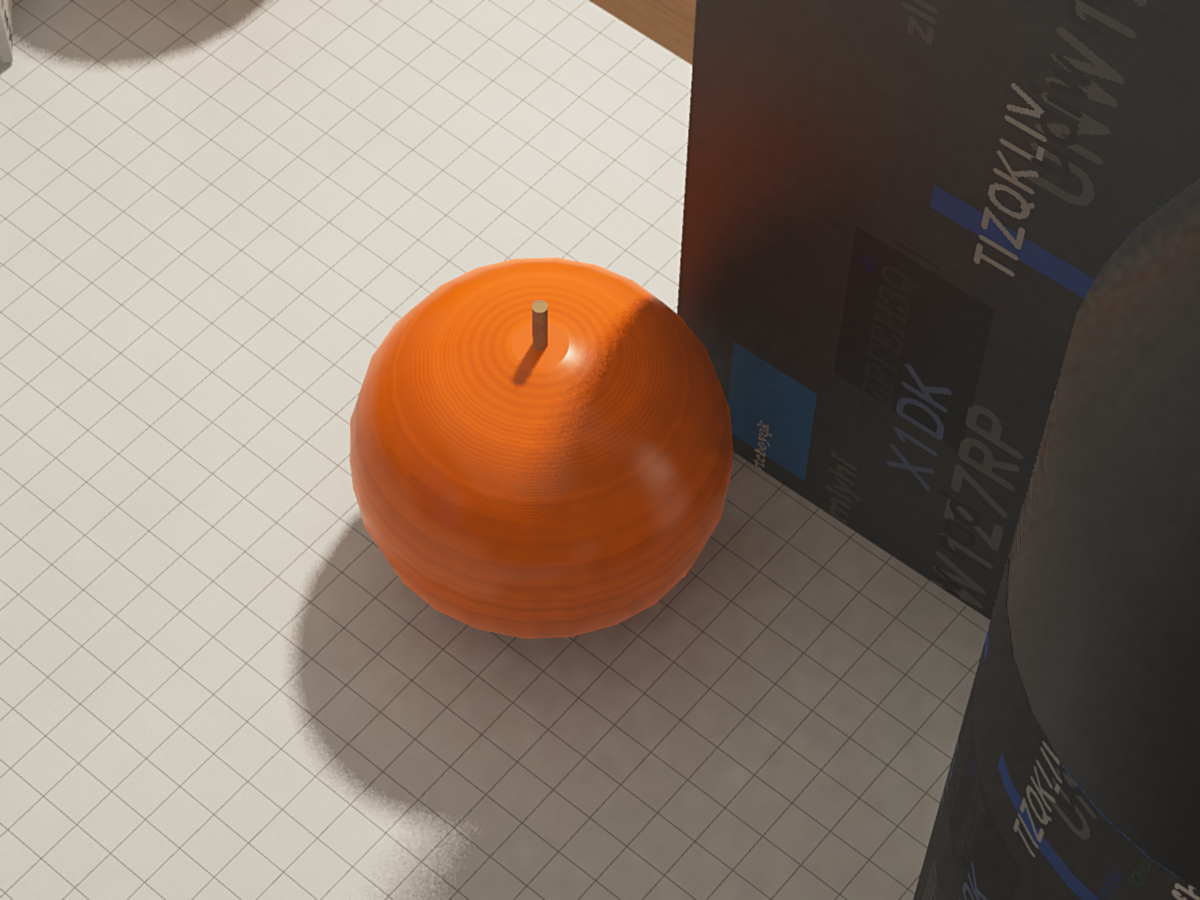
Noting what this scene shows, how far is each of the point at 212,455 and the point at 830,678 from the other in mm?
120

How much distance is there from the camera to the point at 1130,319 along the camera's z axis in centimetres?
24.4

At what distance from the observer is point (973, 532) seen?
1.429 feet

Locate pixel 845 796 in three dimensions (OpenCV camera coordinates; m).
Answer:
(0.041, 0.058, 0.433)

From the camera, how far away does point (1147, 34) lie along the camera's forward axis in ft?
1.08

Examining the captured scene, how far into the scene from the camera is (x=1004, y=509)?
16.71 inches

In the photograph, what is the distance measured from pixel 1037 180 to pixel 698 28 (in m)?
0.06

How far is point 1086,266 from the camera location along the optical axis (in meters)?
0.37

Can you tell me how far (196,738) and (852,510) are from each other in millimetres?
121

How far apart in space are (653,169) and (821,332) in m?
0.10

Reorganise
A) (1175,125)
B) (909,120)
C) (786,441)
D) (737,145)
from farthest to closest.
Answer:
(786,441) → (737,145) → (909,120) → (1175,125)

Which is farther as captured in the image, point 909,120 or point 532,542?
point 532,542

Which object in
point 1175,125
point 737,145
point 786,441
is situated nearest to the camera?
point 1175,125

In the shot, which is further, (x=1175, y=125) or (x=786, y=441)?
(x=786, y=441)

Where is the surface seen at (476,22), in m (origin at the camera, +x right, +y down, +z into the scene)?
(-0.025, -0.088, 0.530)

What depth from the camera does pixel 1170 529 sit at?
23.4 centimetres

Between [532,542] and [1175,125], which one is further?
[532,542]

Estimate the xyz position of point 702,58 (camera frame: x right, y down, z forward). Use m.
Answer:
(0.016, -0.060, 0.394)

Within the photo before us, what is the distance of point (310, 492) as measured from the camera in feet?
1.53

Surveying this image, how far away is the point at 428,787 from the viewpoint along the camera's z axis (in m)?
0.43

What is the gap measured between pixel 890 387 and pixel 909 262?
0.03 m

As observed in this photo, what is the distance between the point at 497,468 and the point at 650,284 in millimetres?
98

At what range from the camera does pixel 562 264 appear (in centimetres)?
42.7
